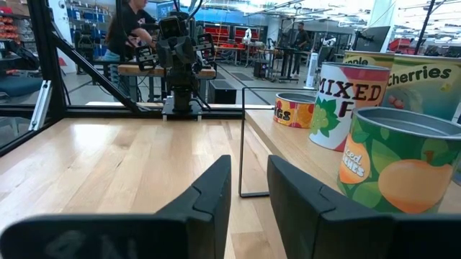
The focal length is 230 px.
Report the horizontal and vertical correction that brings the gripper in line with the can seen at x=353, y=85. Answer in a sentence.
For a straight-on approach to the can seen at x=353, y=85, shift the end effector 10.4 centimeters to the right and 1.7 centimeters up.
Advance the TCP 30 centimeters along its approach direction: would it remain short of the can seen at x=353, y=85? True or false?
false
